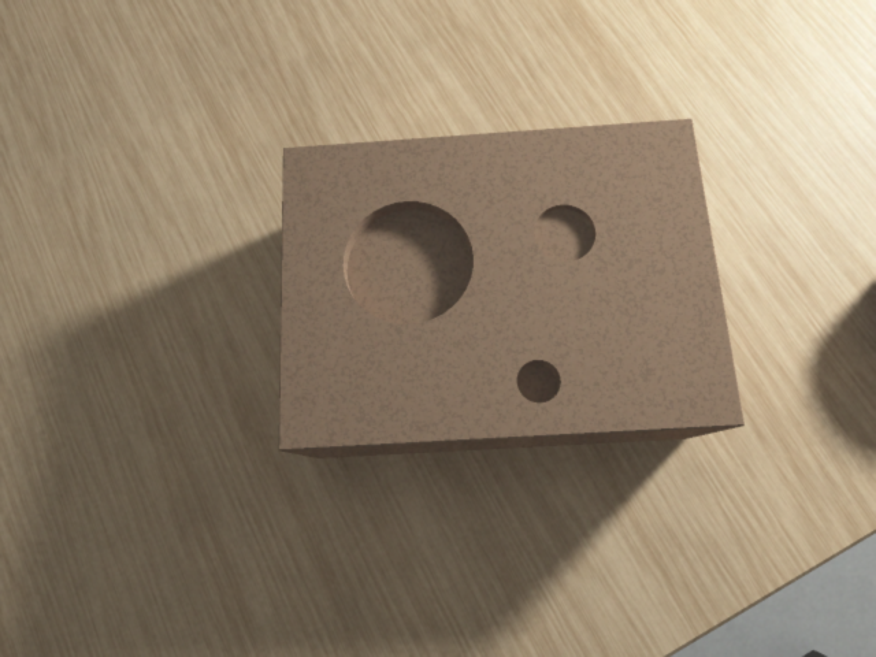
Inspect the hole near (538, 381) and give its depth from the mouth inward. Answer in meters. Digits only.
0.009
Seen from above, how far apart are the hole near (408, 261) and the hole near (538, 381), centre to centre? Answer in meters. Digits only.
0.066
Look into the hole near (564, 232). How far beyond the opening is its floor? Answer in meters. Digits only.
0.004
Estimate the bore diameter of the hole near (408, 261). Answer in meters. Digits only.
0.049
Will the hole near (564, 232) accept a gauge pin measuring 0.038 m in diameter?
no
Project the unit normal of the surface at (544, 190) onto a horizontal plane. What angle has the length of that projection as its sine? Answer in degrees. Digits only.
0
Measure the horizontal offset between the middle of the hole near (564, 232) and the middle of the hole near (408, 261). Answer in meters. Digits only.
0.060
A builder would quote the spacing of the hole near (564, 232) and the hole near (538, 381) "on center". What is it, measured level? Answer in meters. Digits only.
0.057
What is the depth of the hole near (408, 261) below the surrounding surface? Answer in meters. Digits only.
0.008
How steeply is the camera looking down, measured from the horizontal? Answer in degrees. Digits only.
75
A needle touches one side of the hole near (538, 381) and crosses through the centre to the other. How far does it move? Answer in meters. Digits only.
0.016
